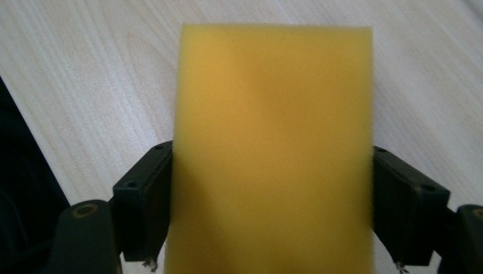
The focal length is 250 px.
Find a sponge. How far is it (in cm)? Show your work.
Location: (273, 142)
Edge pixels: (173, 148), (371, 148)
Size in the image = 371 - 173 = 198 px
Real size ≈ 6.7 cm
Depth = focal length × real size / size in the image = 250 × 6.7 / 198 = 8.5 cm
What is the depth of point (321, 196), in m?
0.079
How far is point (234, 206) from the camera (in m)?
0.080
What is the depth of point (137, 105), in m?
0.125
